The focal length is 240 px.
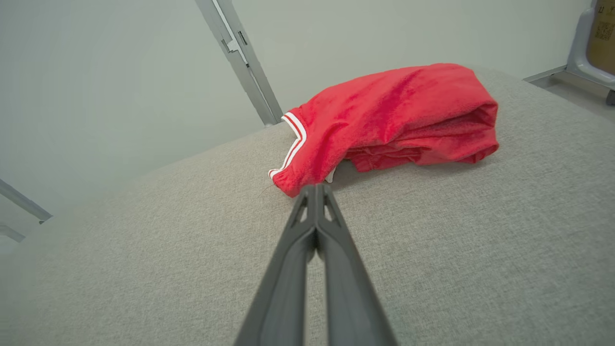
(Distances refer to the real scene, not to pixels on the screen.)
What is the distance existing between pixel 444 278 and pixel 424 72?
16.9 cm

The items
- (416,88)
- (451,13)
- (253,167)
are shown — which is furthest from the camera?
(451,13)

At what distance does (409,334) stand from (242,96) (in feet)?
2.301

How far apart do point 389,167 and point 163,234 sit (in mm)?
279

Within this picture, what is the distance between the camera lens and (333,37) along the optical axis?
637 mm

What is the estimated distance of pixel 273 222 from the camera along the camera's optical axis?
240 mm

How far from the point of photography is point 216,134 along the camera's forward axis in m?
0.769

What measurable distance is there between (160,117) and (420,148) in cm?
74.2

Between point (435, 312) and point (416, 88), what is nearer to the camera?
point (435, 312)

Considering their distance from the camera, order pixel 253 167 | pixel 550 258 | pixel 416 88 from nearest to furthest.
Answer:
pixel 550 258 < pixel 416 88 < pixel 253 167

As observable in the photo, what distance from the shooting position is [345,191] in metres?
0.241

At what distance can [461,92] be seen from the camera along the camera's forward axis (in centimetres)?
17.9

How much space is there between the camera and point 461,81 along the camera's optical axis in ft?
0.611

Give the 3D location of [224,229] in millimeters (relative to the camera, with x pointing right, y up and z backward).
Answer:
(-91, -64, -258)

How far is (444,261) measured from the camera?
0.543 ft

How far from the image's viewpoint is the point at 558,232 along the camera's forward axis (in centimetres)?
15.1

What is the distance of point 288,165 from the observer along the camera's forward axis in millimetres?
253

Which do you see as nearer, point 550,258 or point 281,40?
point 550,258

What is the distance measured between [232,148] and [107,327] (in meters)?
0.267

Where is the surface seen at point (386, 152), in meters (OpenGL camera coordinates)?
(0.077, 0.018, -0.231)

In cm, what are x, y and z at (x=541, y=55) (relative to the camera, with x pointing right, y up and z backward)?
(73.0, 36.0, -70.0)

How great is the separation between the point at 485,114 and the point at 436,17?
60.9 cm
